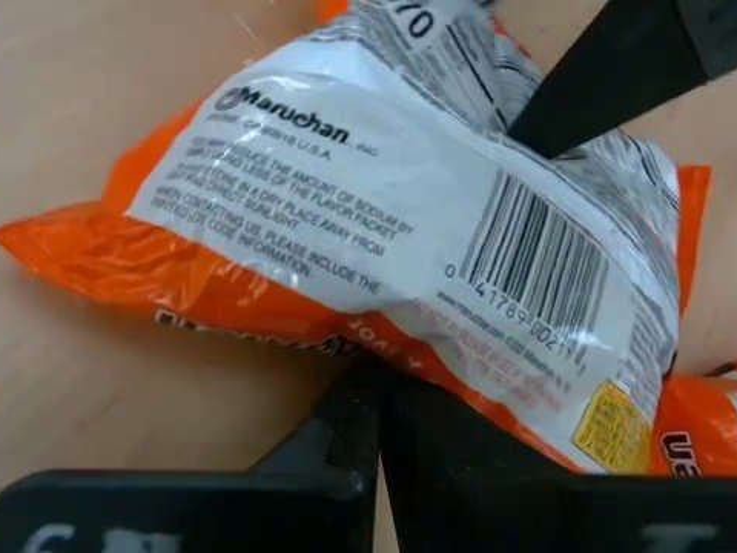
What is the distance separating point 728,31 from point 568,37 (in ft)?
0.224

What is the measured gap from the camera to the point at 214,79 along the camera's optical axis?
0.324ft

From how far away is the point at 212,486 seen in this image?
0.034 meters

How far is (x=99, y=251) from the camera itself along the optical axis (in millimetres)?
70

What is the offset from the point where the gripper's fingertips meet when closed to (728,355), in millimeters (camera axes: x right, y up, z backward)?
(106, -3, -45)

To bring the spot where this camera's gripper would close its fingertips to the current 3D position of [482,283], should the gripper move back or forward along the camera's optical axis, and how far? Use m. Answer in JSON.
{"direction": "back", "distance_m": 0.026}

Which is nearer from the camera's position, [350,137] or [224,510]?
[224,510]

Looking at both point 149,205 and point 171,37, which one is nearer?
point 149,205

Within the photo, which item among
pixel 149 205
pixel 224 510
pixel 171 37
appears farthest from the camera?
pixel 171 37

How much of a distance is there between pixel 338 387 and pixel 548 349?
37 millimetres

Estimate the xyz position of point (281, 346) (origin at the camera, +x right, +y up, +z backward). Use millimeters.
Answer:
(-16, -13, -89)

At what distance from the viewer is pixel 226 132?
0.257ft

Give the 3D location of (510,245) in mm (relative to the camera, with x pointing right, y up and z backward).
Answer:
(24, 5, -87)

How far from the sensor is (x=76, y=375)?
0.238ft

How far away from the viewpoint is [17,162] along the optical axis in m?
0.078

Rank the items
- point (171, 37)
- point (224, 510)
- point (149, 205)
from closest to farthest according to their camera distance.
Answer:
point (224, 510), point (149, 205), point (171, 37)

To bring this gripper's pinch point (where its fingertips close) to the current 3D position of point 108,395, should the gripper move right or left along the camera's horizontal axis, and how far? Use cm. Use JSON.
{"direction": "left", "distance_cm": 4.1}

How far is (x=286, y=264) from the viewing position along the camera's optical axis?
0.248 ft

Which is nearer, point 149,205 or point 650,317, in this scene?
point 149,205

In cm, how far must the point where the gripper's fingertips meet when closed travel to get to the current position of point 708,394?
8.5

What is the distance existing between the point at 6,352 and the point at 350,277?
0.053 m

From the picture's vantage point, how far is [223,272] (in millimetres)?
73

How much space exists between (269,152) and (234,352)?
0.034 meters

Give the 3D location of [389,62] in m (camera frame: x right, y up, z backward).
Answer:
(0.003, 0.037, -0.087)

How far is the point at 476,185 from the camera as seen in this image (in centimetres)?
8.7

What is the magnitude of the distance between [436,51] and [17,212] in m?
0.078
